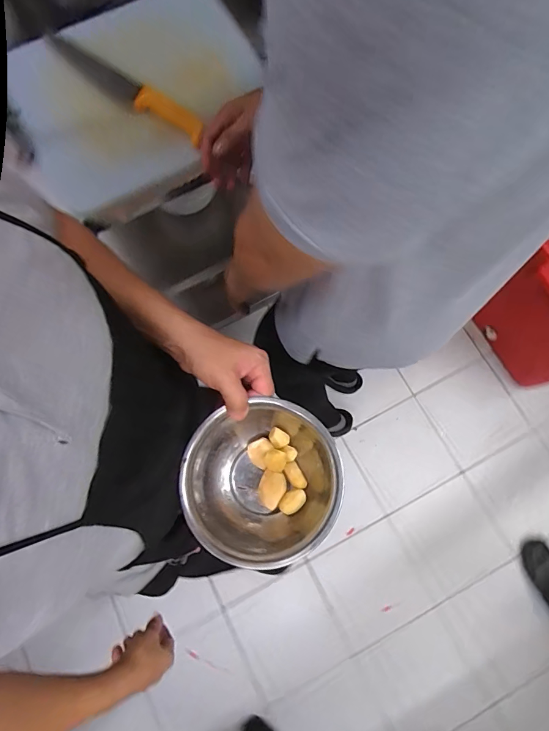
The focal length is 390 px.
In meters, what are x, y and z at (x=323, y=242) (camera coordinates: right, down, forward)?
(0.028, -0.070, 0.223)

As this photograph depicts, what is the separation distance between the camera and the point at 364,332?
0.474 meters

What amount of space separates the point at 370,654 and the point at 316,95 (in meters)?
1.456

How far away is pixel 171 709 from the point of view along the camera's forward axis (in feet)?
3.725

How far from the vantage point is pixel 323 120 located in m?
0.164

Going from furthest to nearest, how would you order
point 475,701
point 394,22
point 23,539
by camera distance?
point 475,701 → point 23,539 → point 394,22

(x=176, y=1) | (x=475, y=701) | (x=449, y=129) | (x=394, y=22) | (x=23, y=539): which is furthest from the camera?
(x=475, y=701)

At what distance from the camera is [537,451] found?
1.285 metres

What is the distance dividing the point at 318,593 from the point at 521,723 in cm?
68.8

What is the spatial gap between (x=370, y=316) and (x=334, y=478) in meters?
0.182

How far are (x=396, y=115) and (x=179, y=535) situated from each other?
0.566 meters

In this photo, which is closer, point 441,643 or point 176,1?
point 176,1

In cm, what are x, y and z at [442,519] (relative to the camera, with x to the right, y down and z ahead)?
(54.6, 50.1, 125.5)

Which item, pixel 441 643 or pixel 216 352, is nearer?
pixel 216 352

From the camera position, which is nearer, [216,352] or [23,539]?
[23,539]

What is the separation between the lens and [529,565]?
1218 millimetres

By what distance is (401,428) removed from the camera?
4.384ft

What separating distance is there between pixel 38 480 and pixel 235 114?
48.8 cm

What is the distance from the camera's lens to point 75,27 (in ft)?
2.237

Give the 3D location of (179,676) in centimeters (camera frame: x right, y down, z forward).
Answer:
(-28.4, 93.3, 115.8)

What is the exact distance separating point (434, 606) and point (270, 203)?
134.7 centimetres

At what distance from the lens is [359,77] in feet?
0.468

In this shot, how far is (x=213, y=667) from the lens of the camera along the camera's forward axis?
3.842 feet
